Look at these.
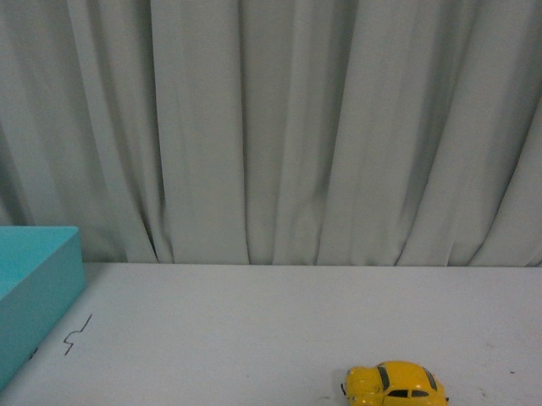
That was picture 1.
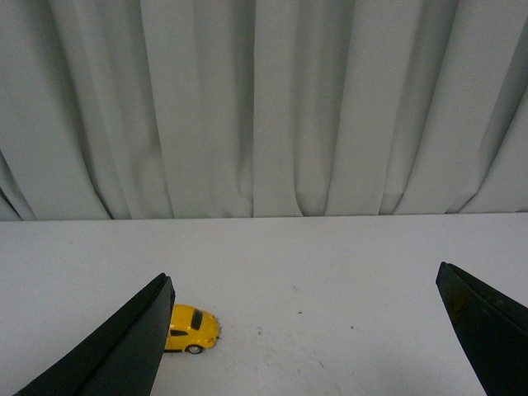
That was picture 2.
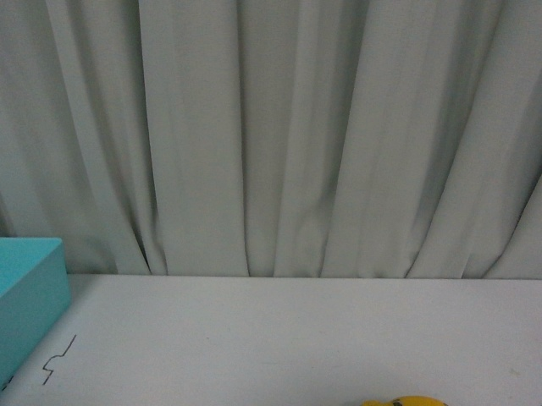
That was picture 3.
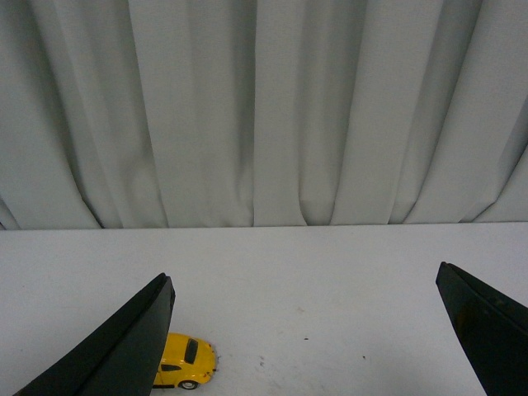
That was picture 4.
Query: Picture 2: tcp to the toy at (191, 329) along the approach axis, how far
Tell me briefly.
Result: Around 0.143 meters forward.
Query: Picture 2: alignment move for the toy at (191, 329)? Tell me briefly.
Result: 0.081 meters left and 0.204 meters down.
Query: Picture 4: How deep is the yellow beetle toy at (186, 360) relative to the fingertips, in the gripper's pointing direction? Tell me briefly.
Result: 0.125 meters.
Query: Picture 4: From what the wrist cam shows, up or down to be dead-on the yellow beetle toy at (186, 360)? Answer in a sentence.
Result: The gripper should go down.
